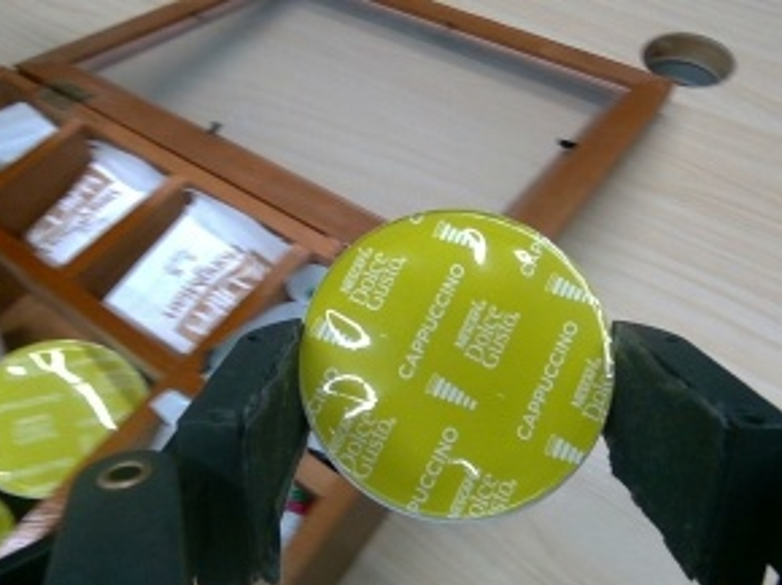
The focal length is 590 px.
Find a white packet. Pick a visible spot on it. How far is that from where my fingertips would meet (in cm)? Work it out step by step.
Where the fingertips would meet: at (449, 357), depth ≈ 11.2 cm
White packet: at (217, 252), depth ≈ 21.6 cm
Ahead = object depth - fingertip depth = 21.6 - 11.2 = 10.4 cm
Right of the fingertips ≈ -7.8 cm
Down from the fingertips ≈ -3.3 cm
Straight-line distance = sqrt(ahead^2 + right^2 + down^2) = sqrt(10.4^2 + (-7.8)^2 + (-3.3)^2) = 13.4 cm
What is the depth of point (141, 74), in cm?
34.4
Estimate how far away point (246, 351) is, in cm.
8.7
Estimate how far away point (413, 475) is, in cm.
9.0
